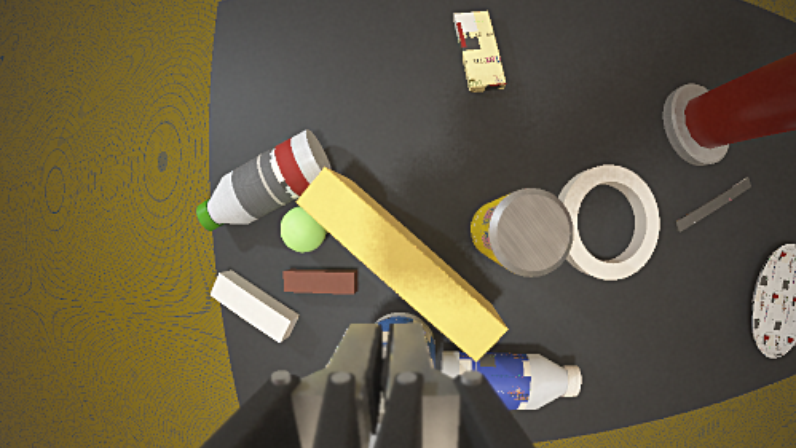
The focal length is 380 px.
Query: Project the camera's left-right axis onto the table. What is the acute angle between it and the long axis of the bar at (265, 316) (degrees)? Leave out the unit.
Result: 30
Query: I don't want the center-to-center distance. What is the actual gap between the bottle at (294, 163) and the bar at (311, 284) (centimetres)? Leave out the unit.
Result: 6
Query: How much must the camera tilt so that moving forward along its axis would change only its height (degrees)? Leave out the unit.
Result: 6
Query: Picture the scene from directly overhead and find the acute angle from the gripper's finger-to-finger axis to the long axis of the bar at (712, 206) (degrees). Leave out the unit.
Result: 24
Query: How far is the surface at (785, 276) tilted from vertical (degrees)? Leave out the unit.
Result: 90
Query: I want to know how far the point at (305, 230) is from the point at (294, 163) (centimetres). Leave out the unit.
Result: 6
